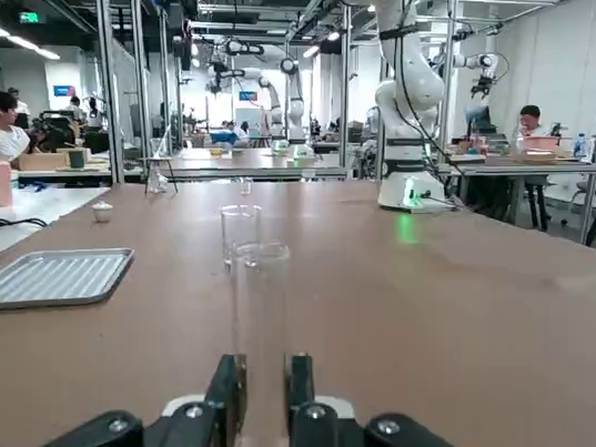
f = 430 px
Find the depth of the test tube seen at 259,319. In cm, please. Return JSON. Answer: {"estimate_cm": 14.0}
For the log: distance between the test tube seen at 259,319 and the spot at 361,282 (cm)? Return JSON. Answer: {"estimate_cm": 56.4}
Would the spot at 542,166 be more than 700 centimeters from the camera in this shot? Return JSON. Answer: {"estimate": false}
